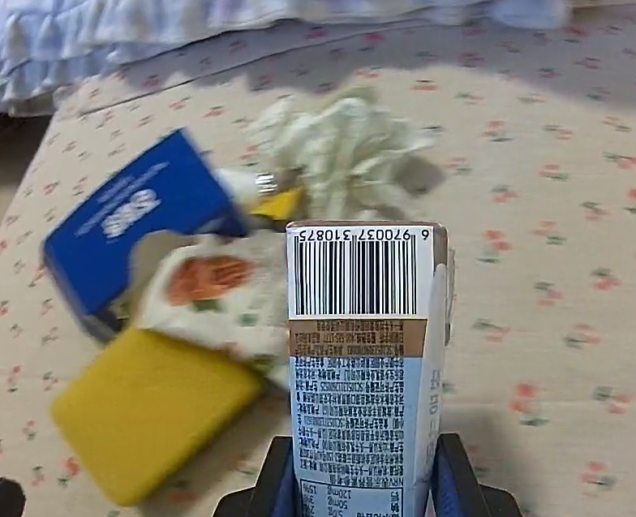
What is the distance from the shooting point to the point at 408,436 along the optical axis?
0.094m

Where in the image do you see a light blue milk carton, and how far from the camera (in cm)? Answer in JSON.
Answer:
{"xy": [359, 442], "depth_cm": 9.5}

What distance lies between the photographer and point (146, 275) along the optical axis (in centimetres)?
22.4

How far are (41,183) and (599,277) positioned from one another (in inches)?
16.50

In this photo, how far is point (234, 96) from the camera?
0.360 metres

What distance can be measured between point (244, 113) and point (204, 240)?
151 mm

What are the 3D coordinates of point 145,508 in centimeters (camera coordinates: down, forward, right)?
(11.6, 20.9, -8.6)

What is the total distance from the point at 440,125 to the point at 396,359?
22.1 cm

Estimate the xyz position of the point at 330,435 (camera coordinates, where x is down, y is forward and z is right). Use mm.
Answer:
(35, 96, 2)

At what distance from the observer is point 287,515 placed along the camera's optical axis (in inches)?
3.58

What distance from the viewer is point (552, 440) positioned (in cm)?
17.5

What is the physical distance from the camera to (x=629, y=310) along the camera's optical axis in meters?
0.193

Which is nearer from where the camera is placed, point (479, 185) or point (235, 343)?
point (235, 343)

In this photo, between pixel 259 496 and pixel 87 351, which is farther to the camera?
pixel 87 351

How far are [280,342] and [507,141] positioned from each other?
0.171 meters

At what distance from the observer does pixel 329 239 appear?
0.325 ft

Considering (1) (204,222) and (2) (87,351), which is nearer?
(1) (204,222)

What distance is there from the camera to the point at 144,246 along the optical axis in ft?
0.735
